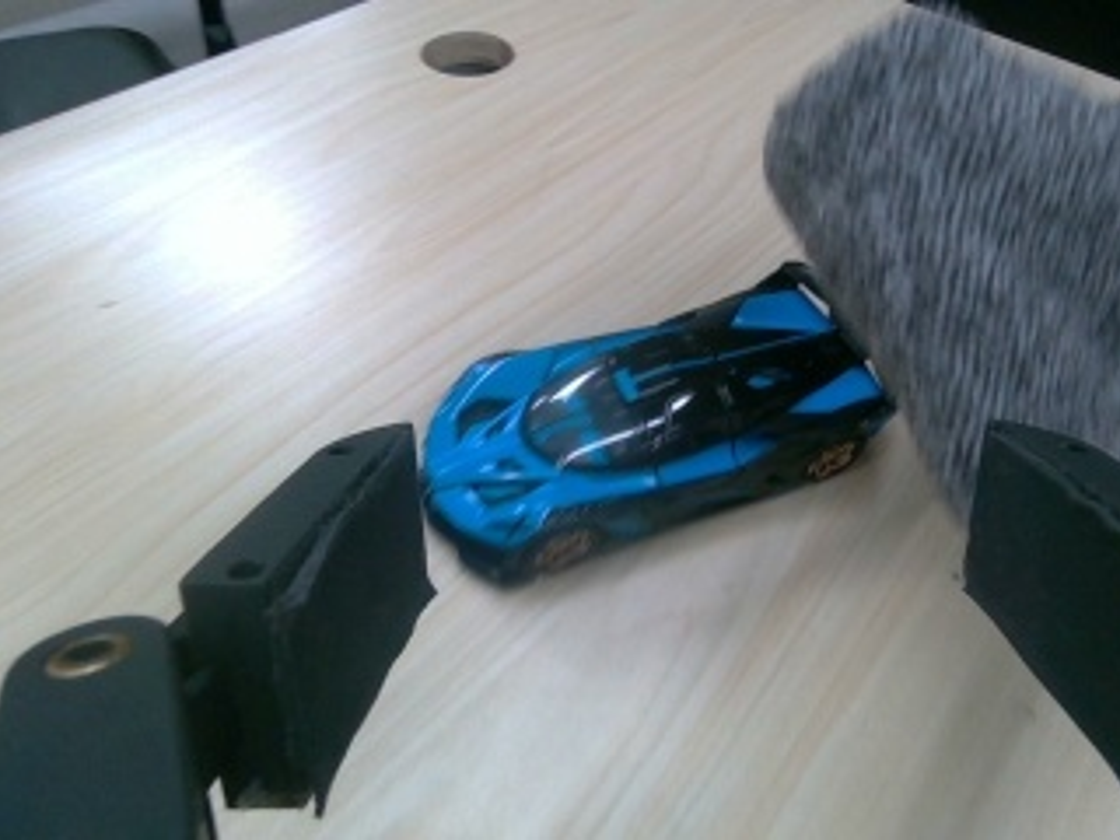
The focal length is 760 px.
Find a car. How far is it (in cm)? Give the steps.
Position in the image: (603, 435)
Edge pixels: (618, 335), (681, 521)
Apparent span = sqrt((681 - 618)^2 + (521 - 335)^2) = 196 px
True span ≈ 6.2 cm
Depth = focal length * true span / apparent span = 760 * 6.2 / 196 = 24.0 cm
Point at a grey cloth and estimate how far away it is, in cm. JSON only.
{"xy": [1037, 243], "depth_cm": 16.4}
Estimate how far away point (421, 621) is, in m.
0.209
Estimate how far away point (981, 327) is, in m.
0.165
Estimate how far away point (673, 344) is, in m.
0.235
